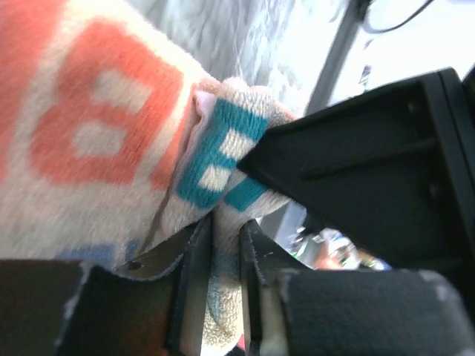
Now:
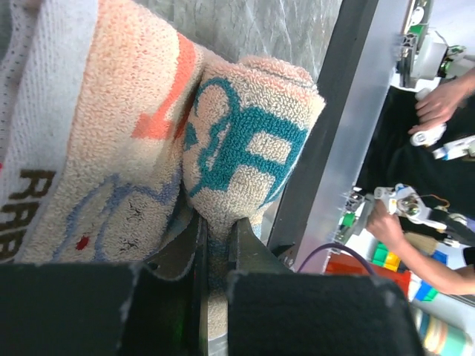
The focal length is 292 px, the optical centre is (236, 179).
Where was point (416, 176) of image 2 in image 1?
hidden
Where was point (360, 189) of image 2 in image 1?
[304, 228]
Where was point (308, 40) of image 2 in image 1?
hidden
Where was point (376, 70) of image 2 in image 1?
hidden
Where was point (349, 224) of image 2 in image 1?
hidden
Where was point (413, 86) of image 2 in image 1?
hidden
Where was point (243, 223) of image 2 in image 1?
on the gripper
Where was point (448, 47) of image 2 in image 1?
hidden
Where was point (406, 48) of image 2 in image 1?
hidden
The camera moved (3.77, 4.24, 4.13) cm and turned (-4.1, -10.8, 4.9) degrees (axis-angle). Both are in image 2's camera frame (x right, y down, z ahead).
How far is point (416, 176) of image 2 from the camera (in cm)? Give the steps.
Match in image 1: hidden, so can't triangulate
Estimated depth ≈ 86.7 cm
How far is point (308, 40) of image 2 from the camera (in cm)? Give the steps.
Match in image 1: hidden, so can't triangulate
Estimated depth ≈ 23.2 cm
